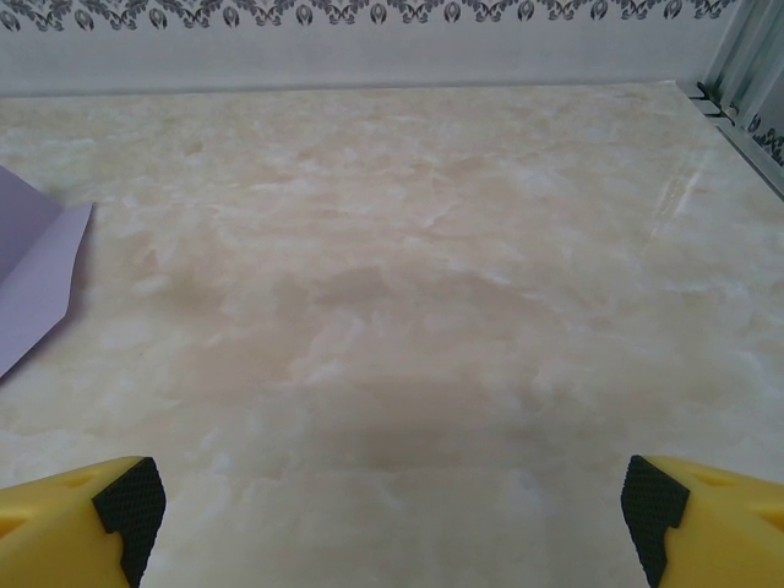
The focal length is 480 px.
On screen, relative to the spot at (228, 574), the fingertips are higher.
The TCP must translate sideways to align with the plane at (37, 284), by 7.2 inches to the left.
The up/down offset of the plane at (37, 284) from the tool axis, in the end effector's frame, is 1.1 inches down.
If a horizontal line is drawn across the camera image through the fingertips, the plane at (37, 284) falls above it.
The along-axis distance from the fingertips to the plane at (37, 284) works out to 6.2 inches.
